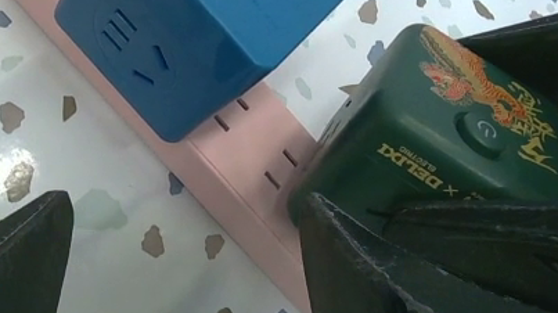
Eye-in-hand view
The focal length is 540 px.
<question>With the gripper at the image centre, which of its sides is less likely to bump the green cube socket at <436, 123>, left or right?
a. right
b. left</question>
<answer>b.</answer>
<question>Is the pink power strip at <237, 164> the wrong answer to 'which is more to the left in this image, the pink power strip at <237, 164> or the green cube socket at <436, 123>?'
a. no
b. yes</question>
<answer>a.</answer>
